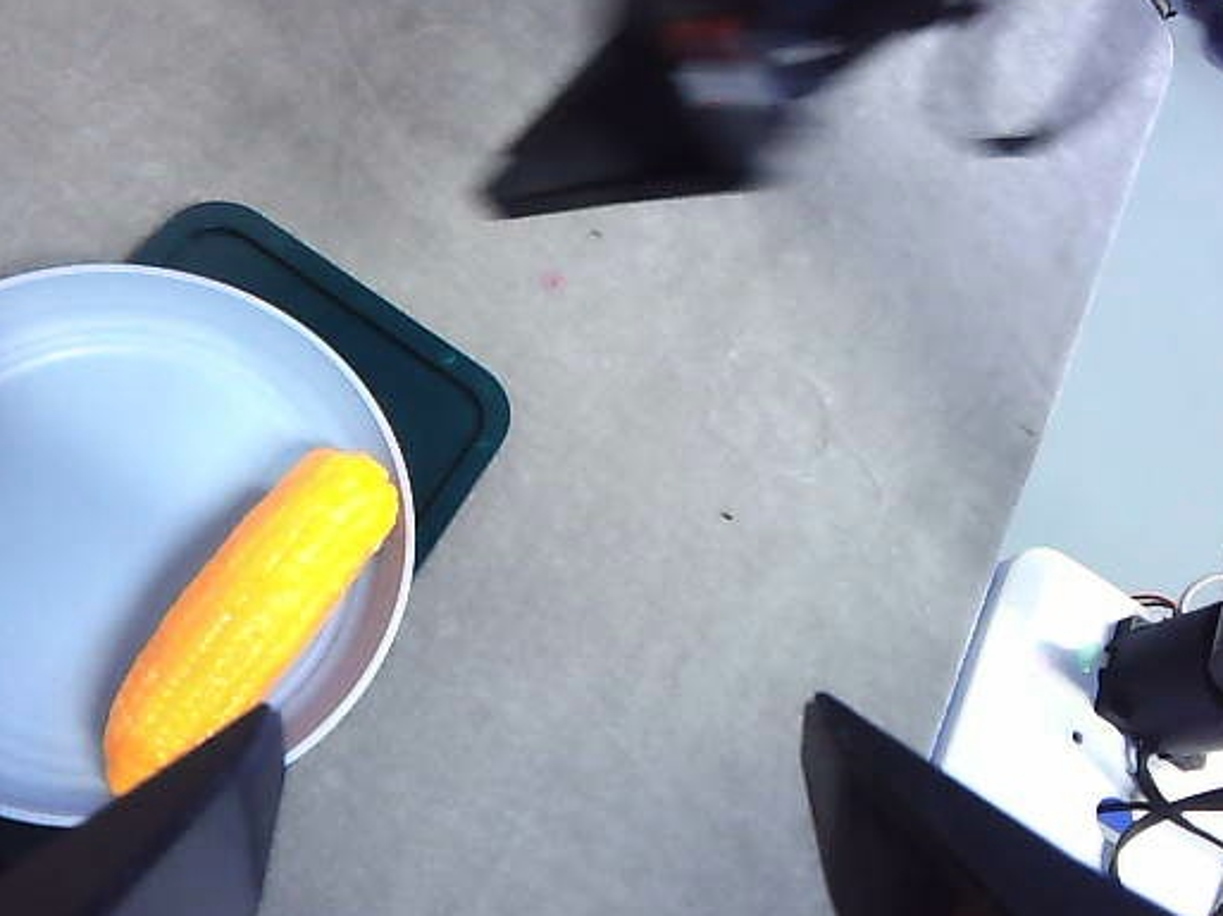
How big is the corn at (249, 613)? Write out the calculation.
Real span ≈ 13.8 cm
Opposite edges: (110, 782), (376, 460)
Span in pixels = √((376 - 110)² + (782 - 460)²) = 418 px
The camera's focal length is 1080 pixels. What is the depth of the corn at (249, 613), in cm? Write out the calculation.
Distance = focal length · real span / span in pixels = 1080 · 13.8 / 418 = 35.7 cm
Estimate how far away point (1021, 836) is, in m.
0.09
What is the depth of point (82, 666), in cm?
38.2
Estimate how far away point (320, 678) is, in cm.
39.3
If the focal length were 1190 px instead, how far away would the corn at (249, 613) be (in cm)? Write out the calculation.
Distance = focal length · real span / span in pixels = 1190 · 13.8 / 418 = 39.3 cm
